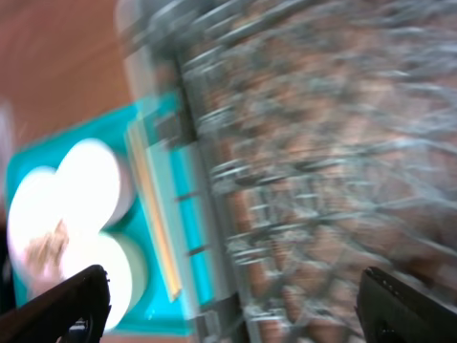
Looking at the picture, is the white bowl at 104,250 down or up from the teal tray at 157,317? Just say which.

up

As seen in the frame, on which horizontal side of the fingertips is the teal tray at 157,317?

left

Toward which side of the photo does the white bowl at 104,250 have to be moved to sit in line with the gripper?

right

